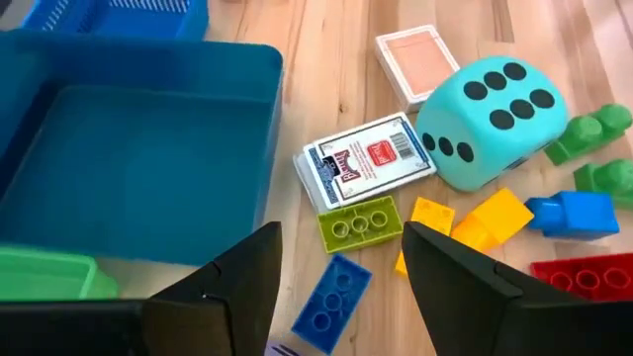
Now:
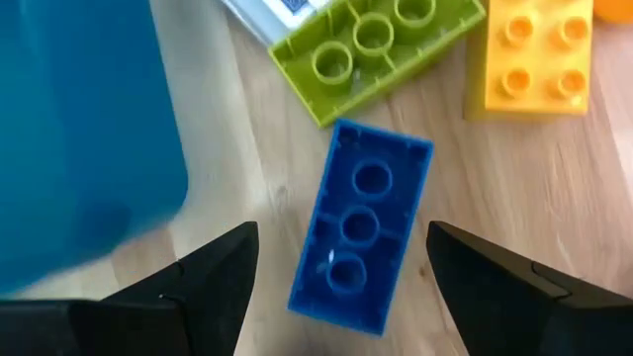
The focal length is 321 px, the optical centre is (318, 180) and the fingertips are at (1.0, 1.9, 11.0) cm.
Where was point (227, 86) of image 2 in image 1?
[291, 219]
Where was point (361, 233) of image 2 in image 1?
[332, 305]
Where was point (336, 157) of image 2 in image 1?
[331, 267]
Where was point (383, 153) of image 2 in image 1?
[350, 271]
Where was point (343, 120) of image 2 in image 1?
[337, 253]
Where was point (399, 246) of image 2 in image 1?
[346, 315]
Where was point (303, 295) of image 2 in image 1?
[299, 326]
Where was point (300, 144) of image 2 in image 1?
[314, 257]
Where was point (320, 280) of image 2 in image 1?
[309, 322]
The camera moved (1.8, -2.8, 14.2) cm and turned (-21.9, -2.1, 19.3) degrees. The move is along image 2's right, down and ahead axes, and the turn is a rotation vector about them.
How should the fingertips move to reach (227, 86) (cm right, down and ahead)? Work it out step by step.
Same point in image 1: (291, 219)
Lens distortion: small
With the camera's turn undone = (291, 219) rotated by (21.9, 2.1, -19.3) degrees = (296, 102)
Parallax in x = 296 - 227 = 69 px
Pixels from centre = 296 - 318 = -22 px
Depth = (focal length * move right - pixels from centre * move ahead) / parallax = (321 * 1.8 - (-22) * 14.2) / 69 = (577.8 - (-312.4)) / 69 = 890.2 / 69 = 12.9 cm
Right of the camera = (x - centre x) * depth / focal length = (227 - 318) * 12.9 / 321 = -3.7 cm
Down from the camera = (y - centre y) * depth / focal length = (86 - 180) * 12.9 / 321 = -3.8 cm
Offset = (right, down, depth) - fingertips = (-3.7, -3.8, 12.9) - (1.0, 1.9, 11.0) = (-4.7, -5.7, 1.9) cm
Would closing now pinch that exact spot? no
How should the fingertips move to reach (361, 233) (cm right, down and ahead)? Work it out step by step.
Same point in image 1: (332, 305)
Lens distortion: small
With the camera's turn undone = (332, 305) rotated by (21.9, 2.1, -19.3) degrees = (361, 166)
Parallax in y = 166 - 233 = -67 px
Pixels from centre = 166 - 180 = -14 px
Depth = (focal length * move down - pixels from centre * move ahead) / parallax = (321 * (-2.8) - (-14) * 14.2) / (-67) = (-898.8 - (-198.8)) / (-67) = -700 / (-67) = 10.4 cm
Right of the camera = (x - centre x) * depth / focal length = (361 - 318) * 10.4 / 321 = 1.4 cm
Down from the camera = (y - centre y) * depth / focal length = (233 - 180) * 10.4 / 321 = 1.7 cm
Offset = (right, down, depth) - fingertips = (1.4, 1.7, 10.4) - (1.0, 1.9, 11.0) = (0.4, -0.2, -0.6) cm
Would closing now pinch that exact spot? yes
